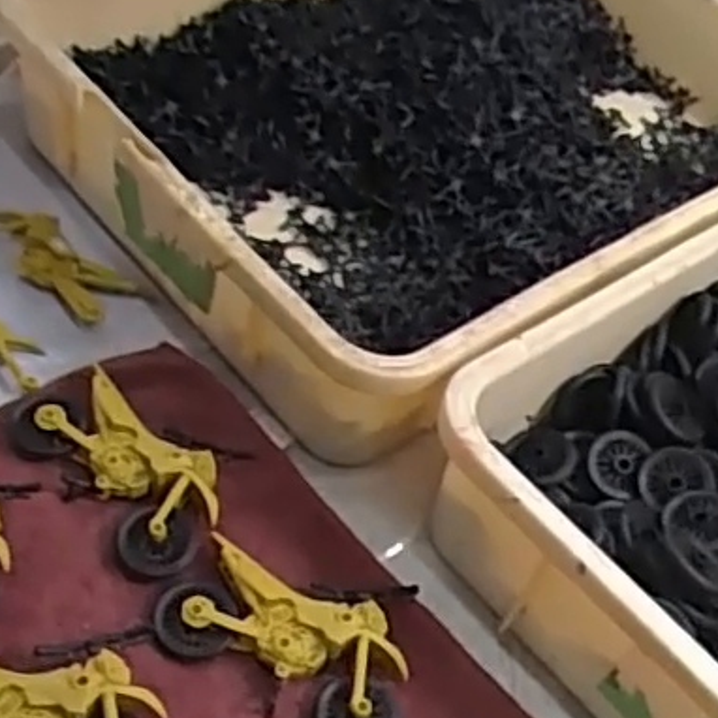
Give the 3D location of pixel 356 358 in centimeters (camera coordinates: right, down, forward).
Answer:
(-0.1, 0.0, 50.4)

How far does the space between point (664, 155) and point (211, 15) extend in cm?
35.5

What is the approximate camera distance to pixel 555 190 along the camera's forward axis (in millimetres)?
687

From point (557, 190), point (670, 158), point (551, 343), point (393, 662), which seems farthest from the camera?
point (670, 158)

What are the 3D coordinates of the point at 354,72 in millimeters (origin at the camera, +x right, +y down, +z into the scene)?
(-3, -188, 721)

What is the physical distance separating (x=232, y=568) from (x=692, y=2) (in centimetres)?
59.7

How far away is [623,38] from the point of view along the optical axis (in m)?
0.894

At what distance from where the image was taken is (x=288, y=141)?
0.707m

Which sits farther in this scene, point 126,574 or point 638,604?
point 126,574

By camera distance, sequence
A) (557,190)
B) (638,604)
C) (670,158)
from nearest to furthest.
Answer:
(638,604), (557,190), (670,158)

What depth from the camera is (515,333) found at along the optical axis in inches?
21.13

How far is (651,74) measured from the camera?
888mm

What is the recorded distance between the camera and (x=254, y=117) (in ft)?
2.319

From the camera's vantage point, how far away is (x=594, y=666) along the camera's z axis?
1.627ft

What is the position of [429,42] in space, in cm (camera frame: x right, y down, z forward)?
(4.8, -21.4, 74.5)

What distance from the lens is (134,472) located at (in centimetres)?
52.7

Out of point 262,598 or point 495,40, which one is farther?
point 495,40

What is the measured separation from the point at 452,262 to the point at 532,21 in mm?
261

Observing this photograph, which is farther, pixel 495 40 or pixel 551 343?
pixel 495 40

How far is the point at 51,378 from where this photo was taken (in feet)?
1.890

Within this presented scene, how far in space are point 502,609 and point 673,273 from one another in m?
0.208

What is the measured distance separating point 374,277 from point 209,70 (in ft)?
0.599

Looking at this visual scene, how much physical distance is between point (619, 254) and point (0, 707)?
38.0 cm
